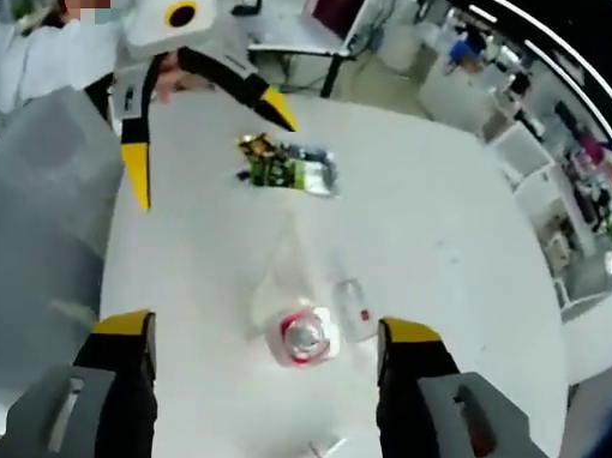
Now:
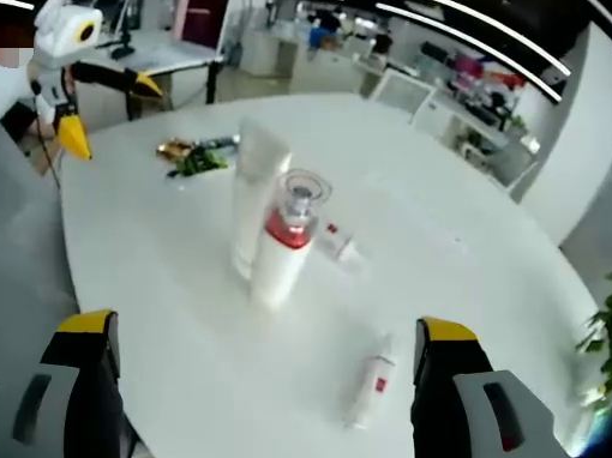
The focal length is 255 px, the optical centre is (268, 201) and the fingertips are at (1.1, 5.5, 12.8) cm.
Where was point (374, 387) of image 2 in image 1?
out of view
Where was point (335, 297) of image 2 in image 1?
[322, 378]
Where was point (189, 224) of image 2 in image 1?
[232, 244]
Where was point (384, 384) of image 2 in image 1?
out of view
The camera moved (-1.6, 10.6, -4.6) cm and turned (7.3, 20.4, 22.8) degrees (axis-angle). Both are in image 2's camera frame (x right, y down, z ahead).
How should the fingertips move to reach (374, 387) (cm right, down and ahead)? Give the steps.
Match in image 1: out of view, so can't triangulate
Depth ~ 18.9 cm
Right of the camera ~ 10.6 cm
Down from the camera ~ 18.7 cm
Offset = (right, down, depth) - fingertips = (10.6, 18.7, 18.9) - (1.1, 5.5, 12.8) = (9.5, 13.2, 6.1) cm
Would closing now pinch that exact spot? no
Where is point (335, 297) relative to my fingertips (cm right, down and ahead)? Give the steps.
Match in image 1: (322, 378)
Lens distortion: too large to triangulate
Depth ~ 29.9 cm
Right of the camera ~ 8.5 cm
Down from the camera ~ 12.2 cm
Offset = (right, down, depth) - fingertips = (8.5, 12.2, 29.9) - (1.1, 5.5, 12.8) = (7.4, 6.7, 17.1) cm
Would closing now pinch that exact spot? no
